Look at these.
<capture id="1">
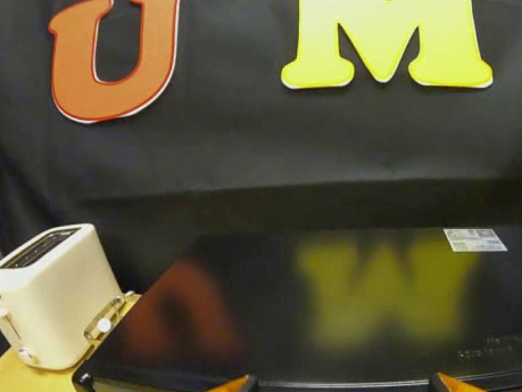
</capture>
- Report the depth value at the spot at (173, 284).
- The spot at (173, 284) sits about 23.8 centimeters away.
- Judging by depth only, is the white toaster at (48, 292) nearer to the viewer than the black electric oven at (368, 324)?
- No
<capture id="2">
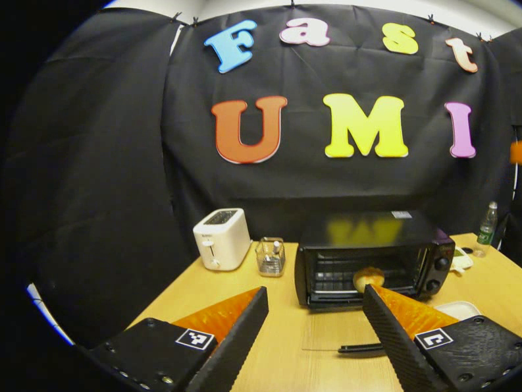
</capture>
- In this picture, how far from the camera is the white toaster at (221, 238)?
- Looks like 56.1 centimeters.
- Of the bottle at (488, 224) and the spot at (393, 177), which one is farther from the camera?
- The spot at (393, 177) lies farther out.
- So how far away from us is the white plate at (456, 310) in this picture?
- Somewhere near 23.1 centimeters.
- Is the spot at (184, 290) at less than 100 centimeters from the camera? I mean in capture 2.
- Yes
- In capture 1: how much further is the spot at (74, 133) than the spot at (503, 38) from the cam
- About 15.3 centimeters further away.
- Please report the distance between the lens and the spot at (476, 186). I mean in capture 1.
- About 47.2 centimeters.
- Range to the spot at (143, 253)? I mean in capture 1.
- 60.2 centimeters, roughly.
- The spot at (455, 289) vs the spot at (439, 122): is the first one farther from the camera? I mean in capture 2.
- No
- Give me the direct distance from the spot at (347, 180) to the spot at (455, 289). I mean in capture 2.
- roughly 54.4 centimeters
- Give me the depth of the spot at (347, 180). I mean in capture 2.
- Maybe 70.2 centimeters.
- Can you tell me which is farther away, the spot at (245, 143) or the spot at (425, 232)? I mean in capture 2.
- The spot at (245, 143).
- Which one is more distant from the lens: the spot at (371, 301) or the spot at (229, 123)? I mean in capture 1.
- The spot at (229, 123) is the more distant one.
